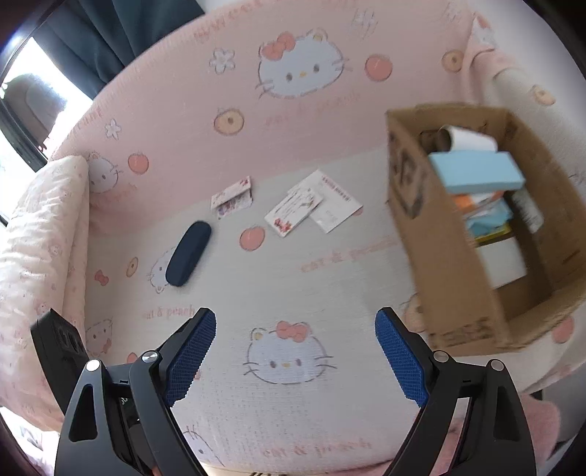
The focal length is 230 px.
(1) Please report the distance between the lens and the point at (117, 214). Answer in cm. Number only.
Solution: 55
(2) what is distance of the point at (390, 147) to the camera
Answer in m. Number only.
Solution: 0.27
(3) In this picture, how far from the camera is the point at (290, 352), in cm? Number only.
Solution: 32
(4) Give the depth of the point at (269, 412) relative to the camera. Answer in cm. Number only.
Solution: 28
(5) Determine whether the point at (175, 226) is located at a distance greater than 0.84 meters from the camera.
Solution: No
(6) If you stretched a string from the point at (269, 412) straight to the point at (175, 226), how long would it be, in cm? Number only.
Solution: 50
